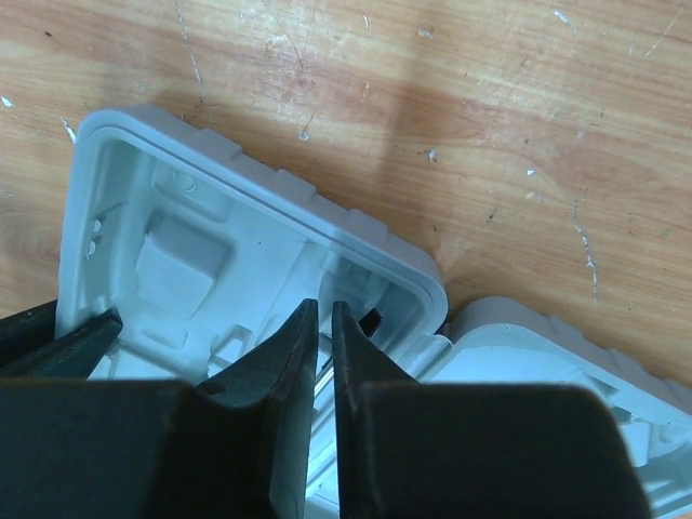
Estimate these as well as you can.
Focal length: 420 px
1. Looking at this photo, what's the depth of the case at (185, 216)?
approx. 14.9 centimetres
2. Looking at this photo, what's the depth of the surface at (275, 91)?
approx. 12.4 centimetres
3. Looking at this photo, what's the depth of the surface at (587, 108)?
approx. 11.2 centimetres
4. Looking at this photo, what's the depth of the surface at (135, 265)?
approx. 16.2 centimetres
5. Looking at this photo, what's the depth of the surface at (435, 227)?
approx. 14.0 centimetres
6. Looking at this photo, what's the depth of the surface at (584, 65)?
approx. 10.7 centimetres
